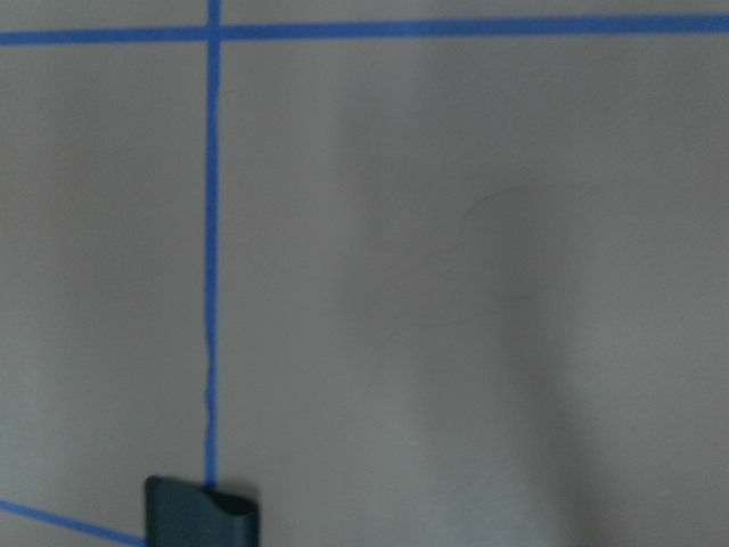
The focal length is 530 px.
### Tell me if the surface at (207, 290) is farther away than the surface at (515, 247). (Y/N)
Y

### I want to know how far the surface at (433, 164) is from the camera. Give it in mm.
332 millimetres

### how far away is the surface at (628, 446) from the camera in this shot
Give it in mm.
323 millimetres

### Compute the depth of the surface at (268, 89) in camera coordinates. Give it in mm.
354 millimetres

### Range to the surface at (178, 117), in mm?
373 millimetres

